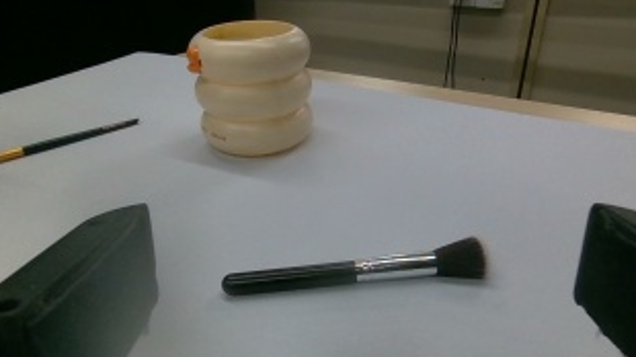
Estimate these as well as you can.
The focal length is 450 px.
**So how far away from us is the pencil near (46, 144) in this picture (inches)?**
about 16.3 inches

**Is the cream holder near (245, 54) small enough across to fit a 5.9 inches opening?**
yep

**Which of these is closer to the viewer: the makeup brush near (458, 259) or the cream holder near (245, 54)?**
the makeup brush

